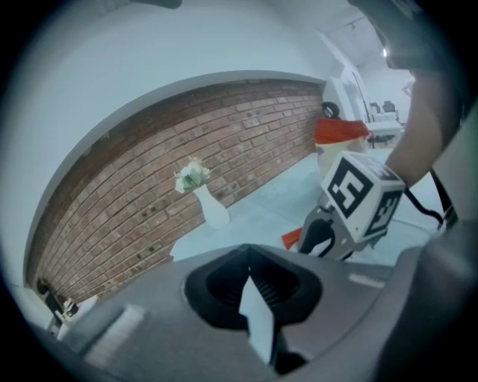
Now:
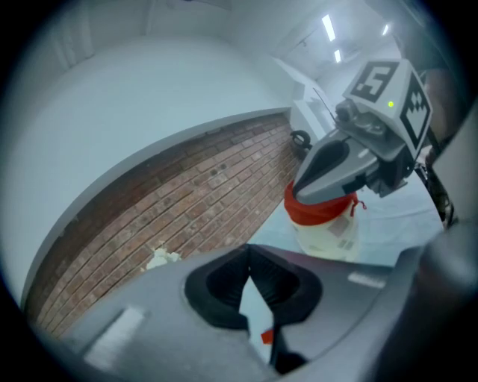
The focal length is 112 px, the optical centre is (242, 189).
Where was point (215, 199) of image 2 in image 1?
[246, 137]
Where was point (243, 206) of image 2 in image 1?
[268, 151]
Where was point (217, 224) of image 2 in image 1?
[244, 159]
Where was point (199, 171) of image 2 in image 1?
[237, 110]
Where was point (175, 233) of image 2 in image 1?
[206, 157]
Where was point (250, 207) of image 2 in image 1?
[274, 154]
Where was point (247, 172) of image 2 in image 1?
[277, 124]
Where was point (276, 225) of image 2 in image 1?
[294, 174]
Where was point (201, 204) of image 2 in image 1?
[233, 138]
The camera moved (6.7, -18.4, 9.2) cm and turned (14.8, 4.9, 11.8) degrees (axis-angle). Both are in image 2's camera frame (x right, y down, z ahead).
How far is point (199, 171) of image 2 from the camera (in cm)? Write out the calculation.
Same point in image 1: (237, 110)
Lens distortion: too large to triangulate
Depth ~ 57.7 cm
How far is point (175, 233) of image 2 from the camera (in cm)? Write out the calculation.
Same point in image 1: (206, 157)
Lens distortion: too large to triangulate
Depth ~ 46.4 cm
